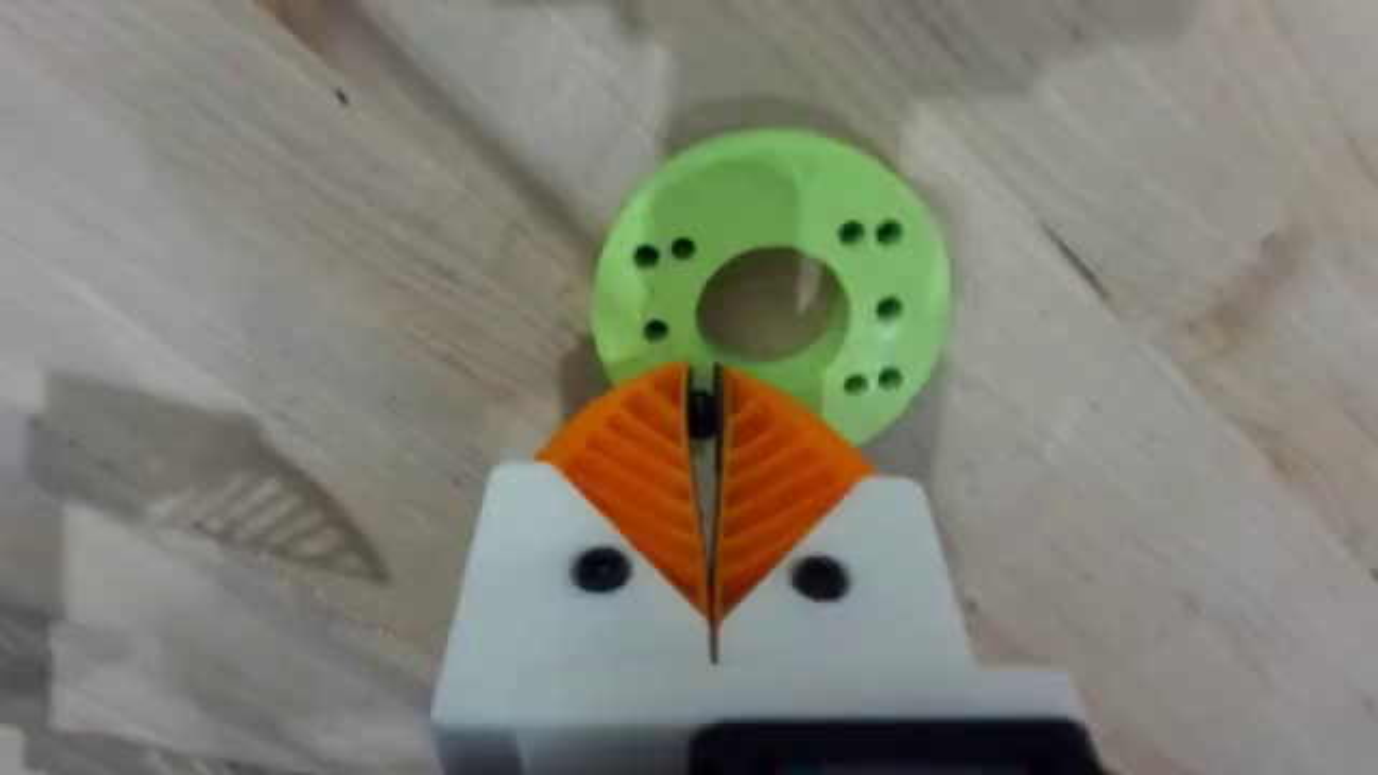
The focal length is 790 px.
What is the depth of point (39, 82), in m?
0.189
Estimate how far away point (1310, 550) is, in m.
0.246
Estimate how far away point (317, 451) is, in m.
0.227
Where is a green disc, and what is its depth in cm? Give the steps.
Pixel: (767, 186)
Edge pixels: (613, 230), (948, 318)
Size in pixels = √((948 - 613)² + (318 - 230)²) = 346 px
Actual size ≈ 9.0 cm
Distance = focal length · actual size / size in pixels = 790 · 9.0 / 346 = 20.5 cm
